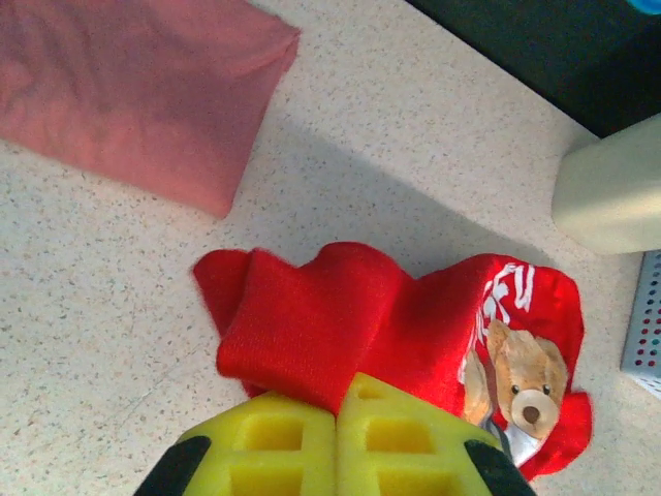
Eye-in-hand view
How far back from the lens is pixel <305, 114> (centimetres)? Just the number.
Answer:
41.0
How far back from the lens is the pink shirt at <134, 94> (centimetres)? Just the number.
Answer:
30.9
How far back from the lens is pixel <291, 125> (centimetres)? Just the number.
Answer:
40.2
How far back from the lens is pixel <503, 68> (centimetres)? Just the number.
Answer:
54.1
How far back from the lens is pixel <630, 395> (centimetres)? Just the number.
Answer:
52.4
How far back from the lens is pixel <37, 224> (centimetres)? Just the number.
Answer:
30.6
